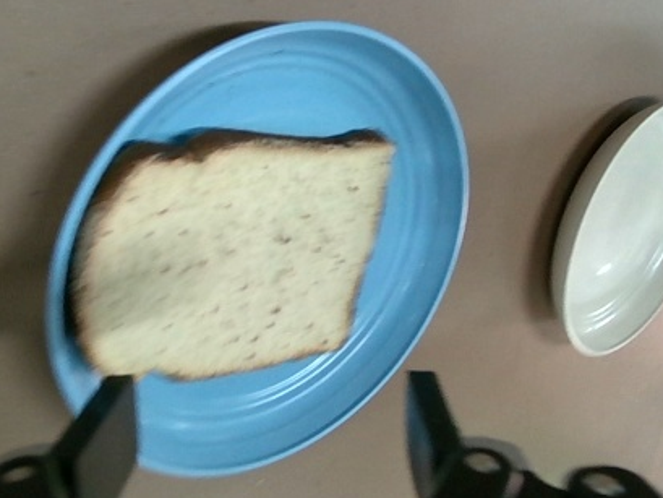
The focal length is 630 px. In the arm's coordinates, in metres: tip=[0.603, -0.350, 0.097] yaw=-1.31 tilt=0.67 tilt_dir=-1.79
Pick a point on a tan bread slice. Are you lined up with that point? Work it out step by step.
Tan bread slice: pixel (227, 244)
Spot straight below the gripper: (157, 273)
Offset right in the picture ≈ 0.029 m
Offset up in the picture ≈ 0.003 m
Picture right, in the arm's axes = (cos(yaw), sin(yaw)) = (cos(-1.31), sin(-1.31)) = (0.258, -0.966)
Picture up, in the arm's axes = (-sin(yaw), cos(yaw)) = (0.966, 0.258)
Move = offset right × picture right + offset up × picture up = 0.029 × (0.258, -0.966) + 0.003 × (0.966, 0.258) = (0.010, -0.027) m
Target = tip + move = (0.603, -0.350) + (0.010, -0.027) = (0.613, -0.377) m
Distance to move = √(0.010² + (-0.027)²) = 0.029 m
Lined up (within 0.02 m)? 0.029 ≥ 0.02, so no
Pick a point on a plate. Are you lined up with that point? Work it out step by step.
Plate: pixel (634, 219)
Spot straight below the gripper: (157, 273)
Offset right in the picture ≈ 0.391 m
Offset up in the picture ≈ -0.109 m, ignoring height (the point only appears above the landing spot because of the viewpoint)
Picture right, in the arm's axes = (cos(yaw), sin(yaw)) = (cos(-1.31), sin(-1.31)) = (0.258, -0.966)
Picture up, in the arm's axes = (-sin(yaw), cos(yaw)) = (0.966, 0.258)
Move = offset right × picture right + offset up × picture up = 0.391 × (0.258, -0.966) + (-0.109) × (0.966, 0.258) = (-0.004, -0.406) m
Target = tip + move = (0.603, -0.350) + (-0.004, -0.406) = (0.599, -0.756) m
Distance to move = √((-0.004)² + (-0.406)²) = 0.406 m
Lined up (within 0.02 m)? 0.406 ≥ 0.02, so no
